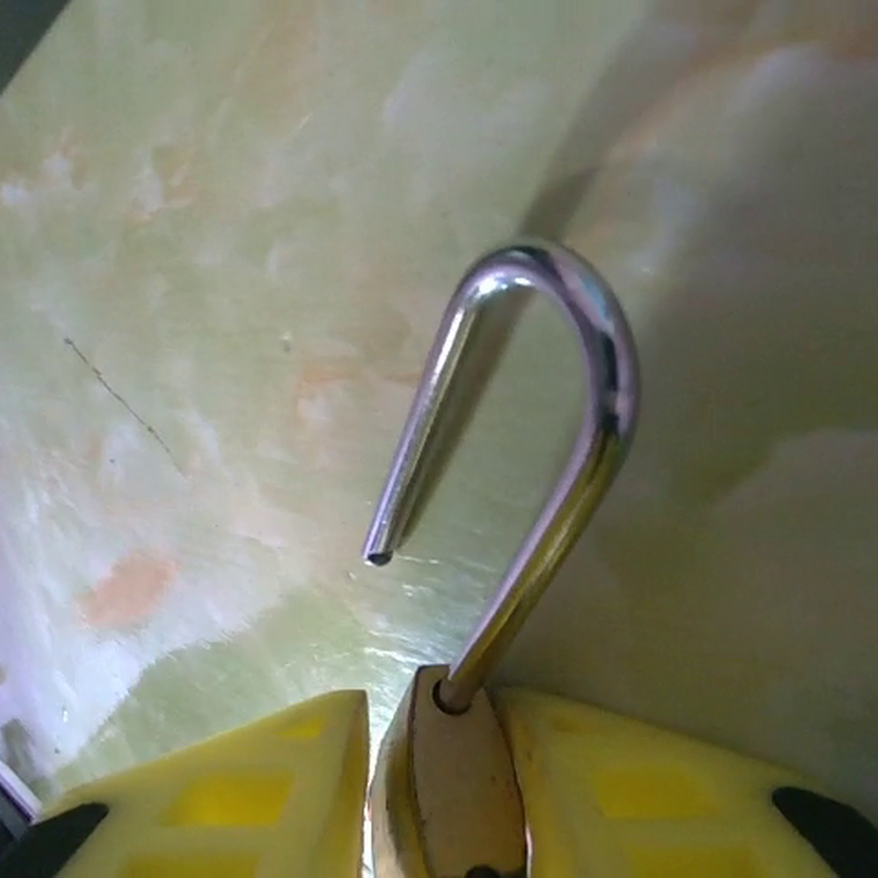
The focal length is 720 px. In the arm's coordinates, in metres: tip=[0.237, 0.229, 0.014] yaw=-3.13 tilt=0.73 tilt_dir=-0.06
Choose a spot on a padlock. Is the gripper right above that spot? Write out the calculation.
Padlock: pixel (450, 805)
Spot straight below the gripper: (470, 694)
Error right in the image ≈ 0.012 m (as if seen from straight overhead; perspective puts the point's pixel left of the landing spot)
Error up in the image ≈ 0.004 m
Image right, in the arm's axes = (cos(yaw), sin(yaw)) = (cos(-3.13), sin(-3.13)) = (-1.000, -0.012)
Image up, in the arm's axes = (-sin(yaw), cos(yaw)) = (0.012, -1.000)
Move = error right × image right + error up × image up = 0.012 × (-1.000, -0.012) + 0.004 × (0.012, -1.000) = (-0.012, -0.004) m
New position = tip + move = (0.237, 0.229) + (-0.012, -0.004) = (0.225, 0.225) m
Distance to move = √((-0.012)² + (-0.004)²) = 0.013 m
Lined up (within 0.02 m)? 0.013 < 0.02, so yes
